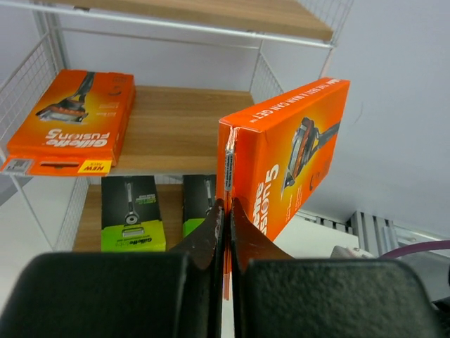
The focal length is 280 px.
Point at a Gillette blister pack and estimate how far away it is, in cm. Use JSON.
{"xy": [131, 222], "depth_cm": 46.5}
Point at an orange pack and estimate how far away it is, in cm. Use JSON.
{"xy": [71, 135], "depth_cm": 29.3}
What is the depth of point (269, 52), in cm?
46.7
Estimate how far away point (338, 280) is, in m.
0.032
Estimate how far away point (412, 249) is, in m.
0.232
